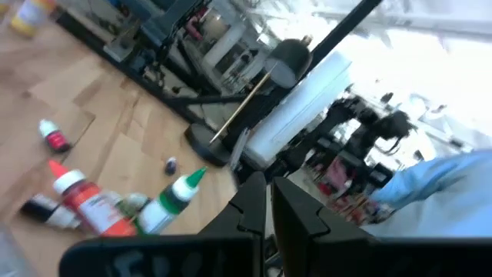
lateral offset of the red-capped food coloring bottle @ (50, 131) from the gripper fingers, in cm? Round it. 21 centimetres left.
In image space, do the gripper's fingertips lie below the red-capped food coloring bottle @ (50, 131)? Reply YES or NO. YES.
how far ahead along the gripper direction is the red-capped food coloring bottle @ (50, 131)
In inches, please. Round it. 5 inches.
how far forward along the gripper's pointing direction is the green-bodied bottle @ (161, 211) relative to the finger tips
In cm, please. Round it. 10 centimetres.
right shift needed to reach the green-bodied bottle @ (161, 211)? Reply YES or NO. NO.
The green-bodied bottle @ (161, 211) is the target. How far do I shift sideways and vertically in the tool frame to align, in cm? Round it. 9 centimetres left, then 8 centimetres down.
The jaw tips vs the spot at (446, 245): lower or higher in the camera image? Higher.
